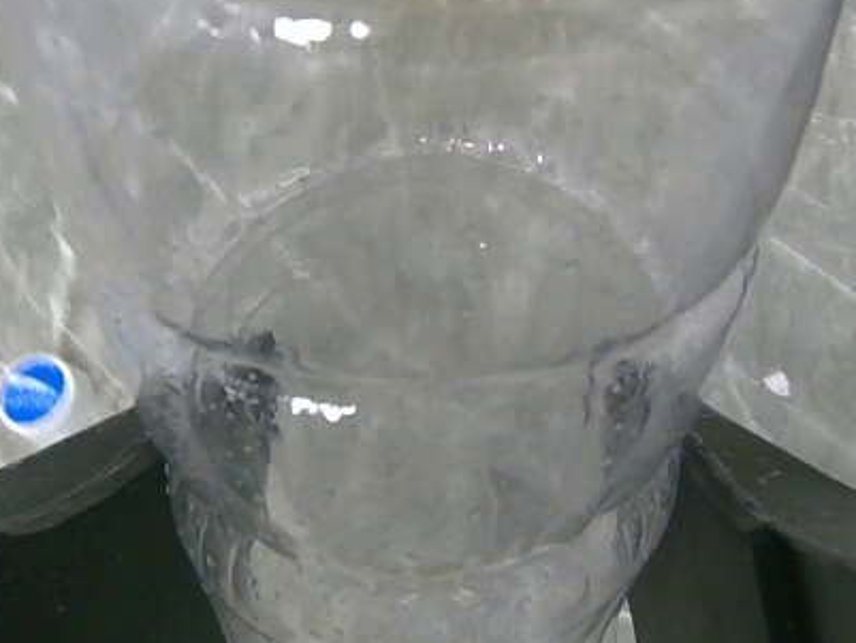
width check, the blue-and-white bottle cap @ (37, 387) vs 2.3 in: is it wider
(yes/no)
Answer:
no
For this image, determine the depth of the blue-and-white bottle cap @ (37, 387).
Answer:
30.6 cm
